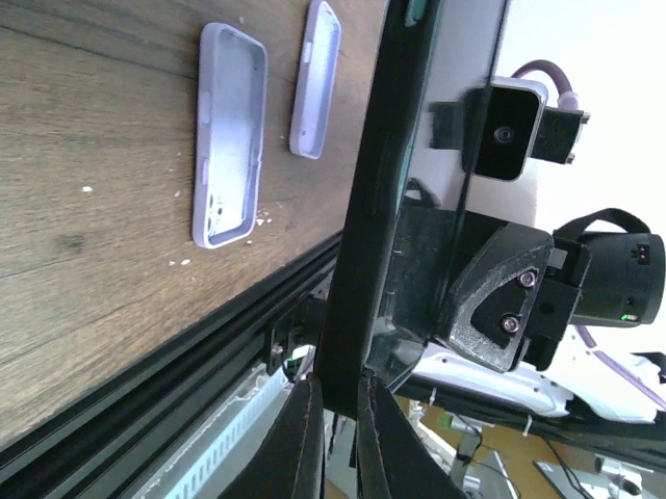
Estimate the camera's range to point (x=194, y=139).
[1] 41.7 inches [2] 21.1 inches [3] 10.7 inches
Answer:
[3] 10.7 inches
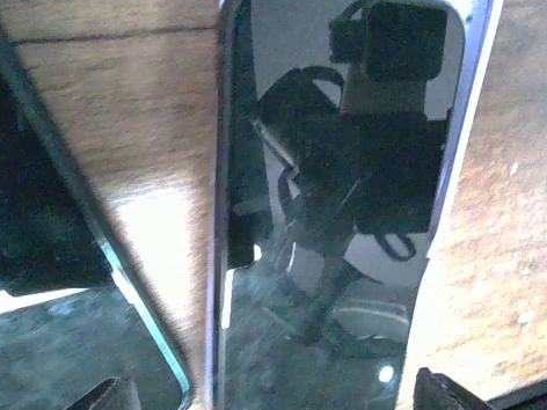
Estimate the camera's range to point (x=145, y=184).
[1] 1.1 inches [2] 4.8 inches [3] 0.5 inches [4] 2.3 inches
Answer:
[2] 4.8 inches
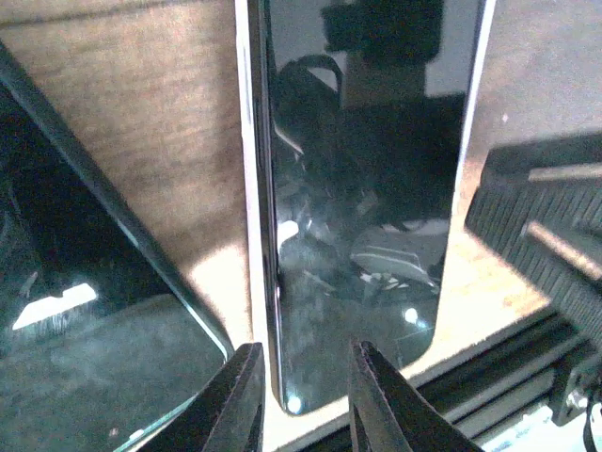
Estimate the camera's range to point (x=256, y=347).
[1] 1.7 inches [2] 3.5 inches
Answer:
[2] 3.5 inches
